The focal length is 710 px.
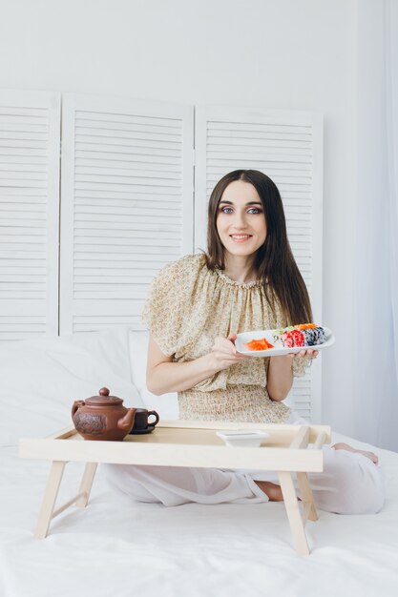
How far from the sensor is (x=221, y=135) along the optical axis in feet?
10.3

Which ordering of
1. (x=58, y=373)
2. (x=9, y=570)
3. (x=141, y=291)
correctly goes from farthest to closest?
(x=141, y=291), (x=58, y=373), (x=9, y=570)

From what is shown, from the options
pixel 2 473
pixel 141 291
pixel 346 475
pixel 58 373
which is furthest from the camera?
pixel 141 291

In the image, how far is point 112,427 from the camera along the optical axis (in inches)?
56.6

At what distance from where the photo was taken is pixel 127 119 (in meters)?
3.04

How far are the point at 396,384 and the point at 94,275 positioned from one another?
53.9 inches

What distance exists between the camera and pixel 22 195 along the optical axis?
2.94 meters

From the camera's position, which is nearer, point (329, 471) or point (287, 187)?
point (329, 471)

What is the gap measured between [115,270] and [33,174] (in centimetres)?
52

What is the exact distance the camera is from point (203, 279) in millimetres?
2051

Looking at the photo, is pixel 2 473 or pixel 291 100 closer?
pixel 2 473

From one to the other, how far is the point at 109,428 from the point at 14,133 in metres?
1.86

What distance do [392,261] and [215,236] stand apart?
1.11 metres

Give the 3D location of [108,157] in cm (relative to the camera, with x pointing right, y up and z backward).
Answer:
(-38, 60, -303)

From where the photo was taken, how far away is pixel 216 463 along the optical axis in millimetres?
1346

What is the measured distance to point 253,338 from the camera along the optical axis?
6.01ft

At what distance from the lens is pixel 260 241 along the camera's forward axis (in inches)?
79.7

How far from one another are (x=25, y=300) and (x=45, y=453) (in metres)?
1.64

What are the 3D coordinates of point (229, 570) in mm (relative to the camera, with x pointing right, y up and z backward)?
(54, -479, -1255)

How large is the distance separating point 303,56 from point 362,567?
260 cm

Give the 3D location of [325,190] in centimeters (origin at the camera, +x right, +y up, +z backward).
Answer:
(59, 50, -332)

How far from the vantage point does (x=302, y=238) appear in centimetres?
321

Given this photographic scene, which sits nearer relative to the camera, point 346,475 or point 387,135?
point 346,475
